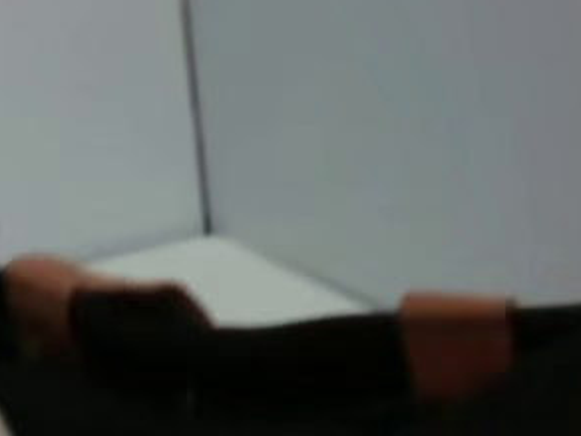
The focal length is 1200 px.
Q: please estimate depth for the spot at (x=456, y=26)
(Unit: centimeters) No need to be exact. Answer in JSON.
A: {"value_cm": 66}
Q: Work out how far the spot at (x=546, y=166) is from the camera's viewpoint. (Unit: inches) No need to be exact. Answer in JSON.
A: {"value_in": 25}
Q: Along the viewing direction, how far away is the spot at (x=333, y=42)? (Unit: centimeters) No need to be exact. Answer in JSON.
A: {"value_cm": 76}
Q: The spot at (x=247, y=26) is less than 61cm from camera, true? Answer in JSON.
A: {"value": false}
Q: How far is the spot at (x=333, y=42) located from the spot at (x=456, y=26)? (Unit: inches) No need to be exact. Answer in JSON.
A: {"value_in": 5}
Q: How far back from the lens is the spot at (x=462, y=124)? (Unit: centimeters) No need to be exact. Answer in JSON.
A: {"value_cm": 68}
